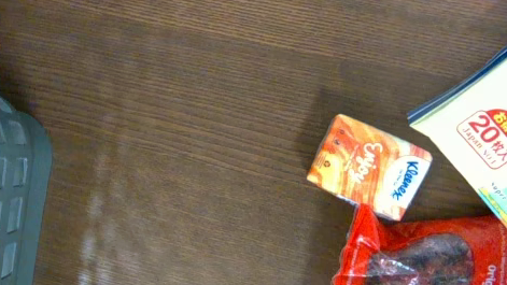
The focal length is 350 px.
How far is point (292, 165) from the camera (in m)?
0.284
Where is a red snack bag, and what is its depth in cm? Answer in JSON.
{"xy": [453, 261], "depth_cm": 24.4}
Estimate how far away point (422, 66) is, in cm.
26.4
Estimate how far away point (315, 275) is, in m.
0.290
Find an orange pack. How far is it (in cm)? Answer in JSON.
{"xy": [369, 167], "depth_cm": 25.0}
